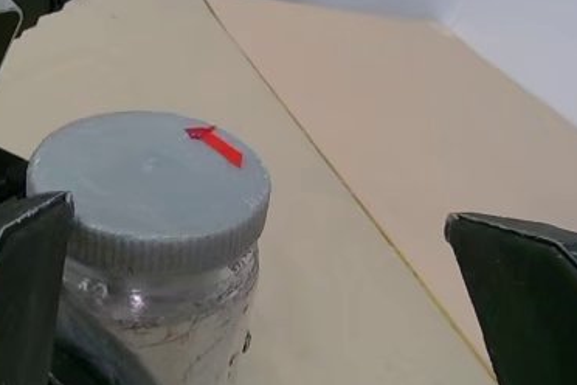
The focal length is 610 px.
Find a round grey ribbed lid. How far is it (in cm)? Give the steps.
Pixel: (162, 205)
Edges: (28, 193), (269, 193)
Size in pixels = 269 - 28 = 241 px
Real size: about 4.8 cm
Distance from the camera = focal length * real size / size in pixels = 610 * 4.8 / 241 = 12.1 cm
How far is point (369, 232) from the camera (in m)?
0.403
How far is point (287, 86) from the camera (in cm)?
55.4
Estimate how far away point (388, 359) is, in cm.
31.3
